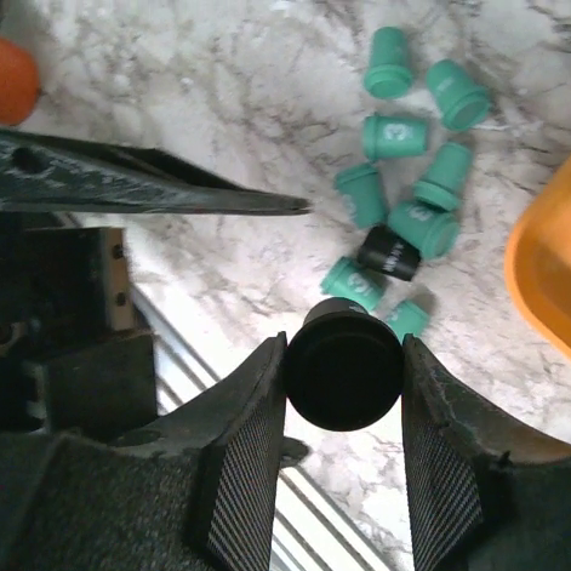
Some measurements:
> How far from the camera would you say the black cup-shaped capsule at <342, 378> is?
134 mm
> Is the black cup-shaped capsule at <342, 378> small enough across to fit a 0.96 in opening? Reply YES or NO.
NO
